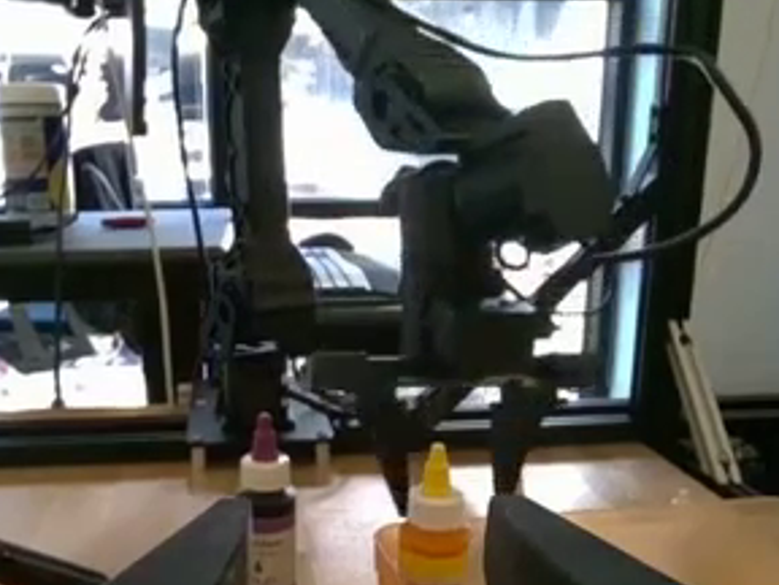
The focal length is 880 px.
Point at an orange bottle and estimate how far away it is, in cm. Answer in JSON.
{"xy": [436, 529], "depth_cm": 45.1}
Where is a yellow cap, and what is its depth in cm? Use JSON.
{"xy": [436, 472], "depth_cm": 45.0}
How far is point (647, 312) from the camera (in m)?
0.814
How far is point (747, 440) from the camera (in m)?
0.810
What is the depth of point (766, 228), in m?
2.734
